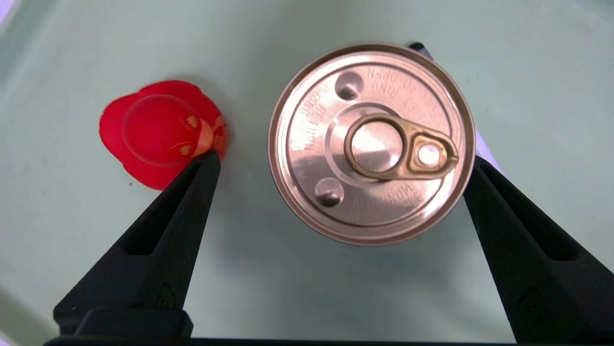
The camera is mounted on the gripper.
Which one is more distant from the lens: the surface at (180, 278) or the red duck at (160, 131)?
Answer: The red duck at (160, 131)
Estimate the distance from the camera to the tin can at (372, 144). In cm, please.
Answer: 10.4 cm
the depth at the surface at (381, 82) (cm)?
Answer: 10.5 cm
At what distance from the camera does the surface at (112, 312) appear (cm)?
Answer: 5.7 cm
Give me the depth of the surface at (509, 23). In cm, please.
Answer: 13.5 cm
